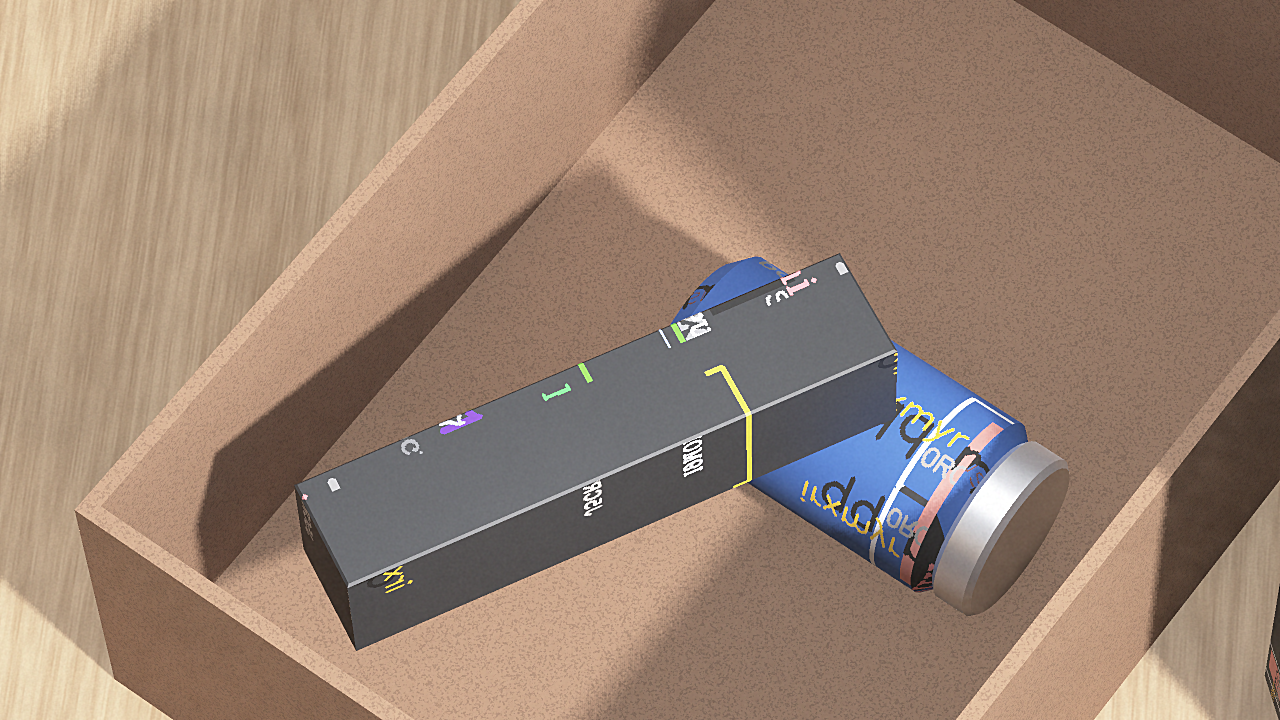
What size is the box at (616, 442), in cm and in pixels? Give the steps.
Real span ≈ 19.0 cm
Edge pixels: (315, 572), (883, 328)
Span in the image = sqrt((883 - 315)^2 + (572 - 328)^2) = 618 px
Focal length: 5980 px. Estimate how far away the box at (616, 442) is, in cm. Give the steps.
Depth = focal length * real span / span in the image = 5980 * 19.0 / 618 = 183.9 cm
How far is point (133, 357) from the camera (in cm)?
196.2
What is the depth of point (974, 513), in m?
1.859
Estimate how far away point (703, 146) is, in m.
1.991
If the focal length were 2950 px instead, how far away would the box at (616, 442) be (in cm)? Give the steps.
Depth = focal length * real span / span in the image = 2950 * 19.0 / 618 = 90.7 cm
